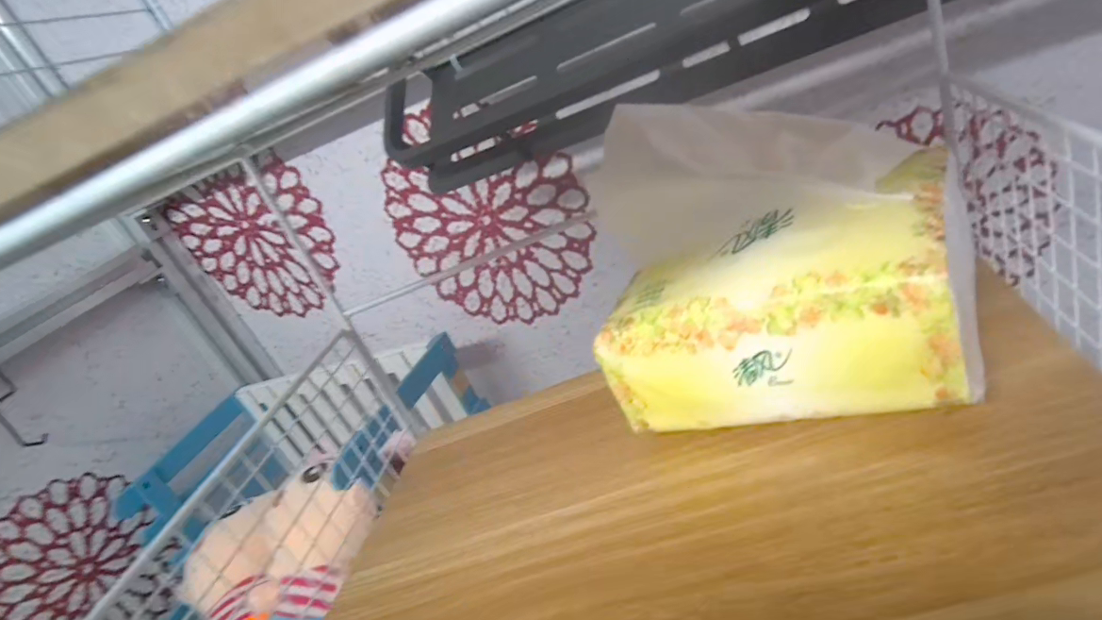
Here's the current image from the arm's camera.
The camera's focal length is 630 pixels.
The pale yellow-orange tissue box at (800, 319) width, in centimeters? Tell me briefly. Best guess: 11.3 cm.
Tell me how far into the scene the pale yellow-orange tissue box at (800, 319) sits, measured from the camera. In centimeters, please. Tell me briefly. 20.0 cm or so.
